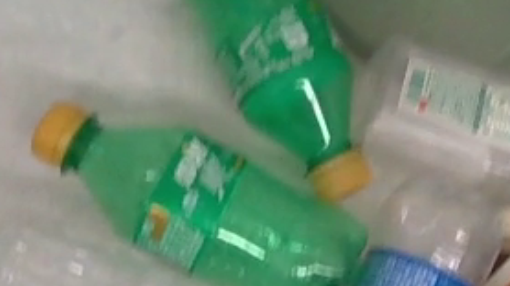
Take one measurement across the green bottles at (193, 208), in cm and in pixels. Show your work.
True size ≈ 5.8 cm
Edges: (167, 261), (225, 146)
Size in pixels = √((225 − 167)² + (261 − 146)²) = 129 px
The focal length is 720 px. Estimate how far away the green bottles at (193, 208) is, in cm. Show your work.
Distance = focal length × true size / size in pixels = 720 × 5.8 / 129 = 32.4 cm
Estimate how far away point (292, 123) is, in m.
0.35
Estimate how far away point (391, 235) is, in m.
0.35
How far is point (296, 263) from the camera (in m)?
0.33
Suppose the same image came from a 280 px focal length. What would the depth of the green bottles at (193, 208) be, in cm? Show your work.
Distance = focal length × true size / size in pixels = 280 × 5.8 / 129 = 12.6 cm
